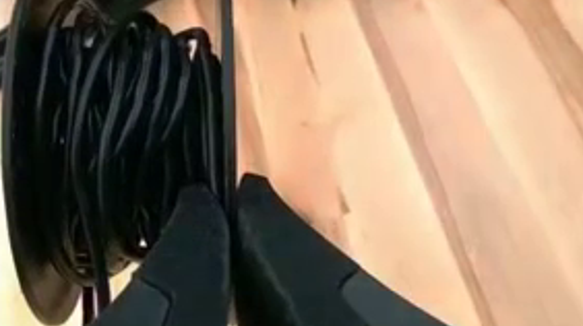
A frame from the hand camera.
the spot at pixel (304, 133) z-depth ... 18.6 inches.
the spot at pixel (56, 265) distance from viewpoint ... 4.7 inches.
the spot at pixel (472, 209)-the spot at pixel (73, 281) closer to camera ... The spot at pixel (73, 281).
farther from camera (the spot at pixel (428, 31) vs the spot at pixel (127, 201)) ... The spot at pixel (428, 31).
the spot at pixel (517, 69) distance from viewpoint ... 16.9 inches.
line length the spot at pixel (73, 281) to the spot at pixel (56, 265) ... 0.2 inches.
